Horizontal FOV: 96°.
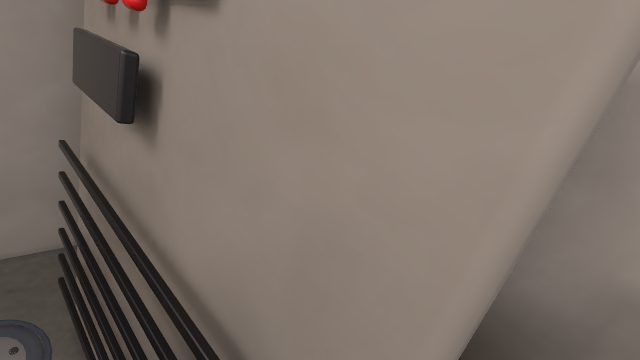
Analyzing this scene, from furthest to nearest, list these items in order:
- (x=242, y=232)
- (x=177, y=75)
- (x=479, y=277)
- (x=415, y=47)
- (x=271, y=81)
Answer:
(x=177, y=75)
(x=242, y=232)
(x=271, y=81)
(x=415, y=47)
(x=479, y=277)

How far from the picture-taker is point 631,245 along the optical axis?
1.168 meters

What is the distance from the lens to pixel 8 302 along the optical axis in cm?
161.0

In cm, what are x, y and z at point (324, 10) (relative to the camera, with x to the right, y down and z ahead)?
(0.6, -23.2, 39.6)

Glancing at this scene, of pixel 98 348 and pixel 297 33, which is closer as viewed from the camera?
pixel 297 33

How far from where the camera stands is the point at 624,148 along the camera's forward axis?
116.2cm

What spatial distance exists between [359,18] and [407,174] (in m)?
0.205

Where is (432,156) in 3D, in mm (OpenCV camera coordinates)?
(124, -26, 319)

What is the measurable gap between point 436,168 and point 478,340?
1.675 meters

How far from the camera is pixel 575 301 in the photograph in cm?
128.9

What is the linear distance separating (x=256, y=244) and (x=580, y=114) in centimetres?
47.1

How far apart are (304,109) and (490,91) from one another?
0.242 meters

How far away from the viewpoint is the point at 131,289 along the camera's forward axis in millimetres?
727

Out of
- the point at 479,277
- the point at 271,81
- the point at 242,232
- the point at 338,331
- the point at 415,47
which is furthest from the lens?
the point at 242,232

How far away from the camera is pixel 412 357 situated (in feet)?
1.149

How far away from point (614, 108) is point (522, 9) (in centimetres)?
136.7

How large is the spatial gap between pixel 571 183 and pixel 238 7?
1.495 metres

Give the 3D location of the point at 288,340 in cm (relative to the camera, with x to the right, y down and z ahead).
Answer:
(-5.3, 27.1, 48.9)

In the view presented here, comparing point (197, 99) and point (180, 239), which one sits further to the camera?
point (180, 239)

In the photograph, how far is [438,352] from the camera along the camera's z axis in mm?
335

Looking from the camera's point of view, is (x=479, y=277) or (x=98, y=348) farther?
(x=98, y=348)

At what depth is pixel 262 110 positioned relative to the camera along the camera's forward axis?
49.0 centimetres

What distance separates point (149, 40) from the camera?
0.747m
